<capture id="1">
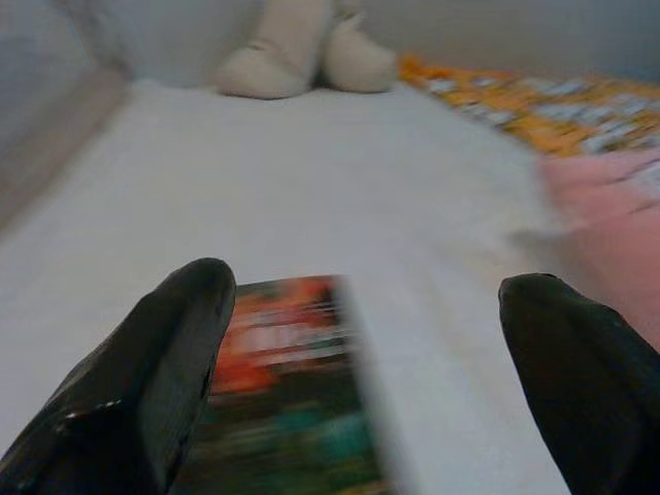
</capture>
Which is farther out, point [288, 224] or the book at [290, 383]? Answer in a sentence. Seen from the camera, of point [288, 224] and the book at [290, 383] the further one is point [288, 224].
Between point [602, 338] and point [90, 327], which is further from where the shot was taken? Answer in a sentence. Measured from the camera, the farther of point [90, 327] and point [602, 338] is point [90, 327].
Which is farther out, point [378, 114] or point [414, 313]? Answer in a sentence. Between point [378, 114] and point [414, 313], the greater distance from the camera belongs to point [378, 114].
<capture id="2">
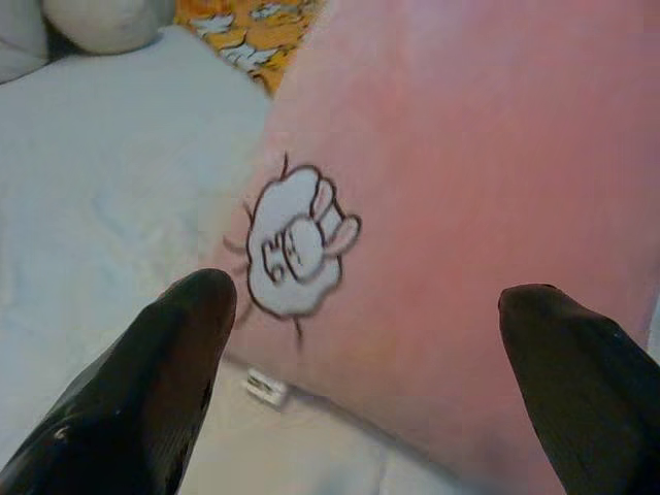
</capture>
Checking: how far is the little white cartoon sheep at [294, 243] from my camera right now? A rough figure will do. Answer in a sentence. The little white cartoon sheep at [294, 243] sits 223 millimetres from the camera.
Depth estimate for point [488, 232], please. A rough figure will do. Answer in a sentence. Point [488, 232] sits 199 millimetres from the camera.
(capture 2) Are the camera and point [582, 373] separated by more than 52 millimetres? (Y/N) Y
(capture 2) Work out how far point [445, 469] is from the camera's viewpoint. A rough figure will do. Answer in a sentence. The camera depth at point [445, 469] is 226 millimetres.
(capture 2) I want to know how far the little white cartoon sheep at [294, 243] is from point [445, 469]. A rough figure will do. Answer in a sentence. distance from the little white cartoon sheep at [294, 243] to point [445, 469] is roughly 147 millimetres
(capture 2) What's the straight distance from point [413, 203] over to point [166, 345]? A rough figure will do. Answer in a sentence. Measured in 3D, the distance from point [413, 203] to point [166, 345] is 165 millimetres.
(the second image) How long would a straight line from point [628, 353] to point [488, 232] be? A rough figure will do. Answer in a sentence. In the real scene, point [628, 353] and point [488, 232] are separated by 137 millimetres, point to point.
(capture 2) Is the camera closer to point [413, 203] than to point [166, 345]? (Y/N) N
